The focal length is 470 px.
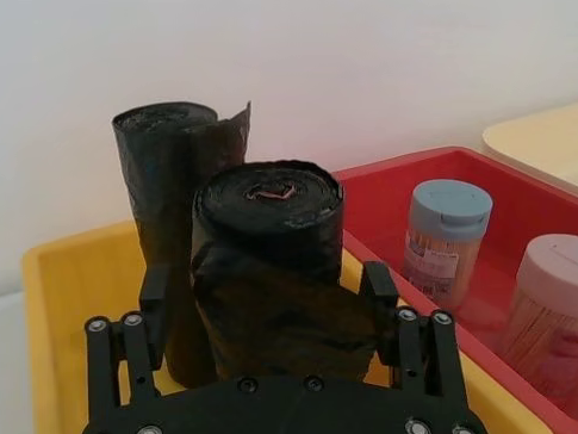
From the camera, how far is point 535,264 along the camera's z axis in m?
0.263

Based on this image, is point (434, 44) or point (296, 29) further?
point (434, 44)

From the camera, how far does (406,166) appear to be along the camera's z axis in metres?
0.409

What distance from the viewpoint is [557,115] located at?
531 mm

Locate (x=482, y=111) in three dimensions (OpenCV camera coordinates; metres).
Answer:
(0.206, -0.113, 0.519)

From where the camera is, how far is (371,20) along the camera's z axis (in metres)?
0.400

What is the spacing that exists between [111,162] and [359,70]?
22.4 centimetres

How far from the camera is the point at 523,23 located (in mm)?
488

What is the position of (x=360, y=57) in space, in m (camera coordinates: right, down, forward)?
(0.061, -0.136, 0.411)

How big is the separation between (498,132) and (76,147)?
40.1cm

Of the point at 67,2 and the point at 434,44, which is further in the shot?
the point at 434,44

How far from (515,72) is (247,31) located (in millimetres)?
319

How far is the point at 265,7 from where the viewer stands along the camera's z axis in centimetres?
34.7

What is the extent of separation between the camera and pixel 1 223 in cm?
31.7

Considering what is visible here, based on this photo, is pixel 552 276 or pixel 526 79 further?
pixel 526 79

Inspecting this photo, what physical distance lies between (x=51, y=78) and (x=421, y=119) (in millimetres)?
341

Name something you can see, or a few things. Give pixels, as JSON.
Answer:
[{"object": "garbage bag", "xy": [279, 253]}]

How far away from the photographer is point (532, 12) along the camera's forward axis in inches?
19.14
